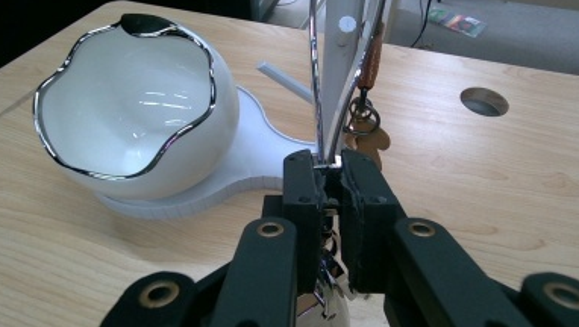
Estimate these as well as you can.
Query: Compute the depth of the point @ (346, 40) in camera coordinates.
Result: Close to 0.116 metres.
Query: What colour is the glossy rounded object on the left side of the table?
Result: It is white with a shiny silver rim.
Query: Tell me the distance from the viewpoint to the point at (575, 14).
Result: Estimated at 1.846 metres.
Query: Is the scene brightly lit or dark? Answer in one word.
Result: Bright
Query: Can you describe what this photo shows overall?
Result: A black gripper reaches over a light wood-look table, with its jaws close to some metal rods and a hanging ring with attached pieces. To the left is a rounded, glossy object with a wavy shiny rim, resting on a pale base. Part of the floor is visible beyond the table, with a colourful item lying on it.
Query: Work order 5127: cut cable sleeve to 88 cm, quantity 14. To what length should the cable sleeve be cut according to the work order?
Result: The cable sleeve should be cut to 88 cm.
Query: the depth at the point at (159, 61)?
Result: Looks like 0.258 metres.
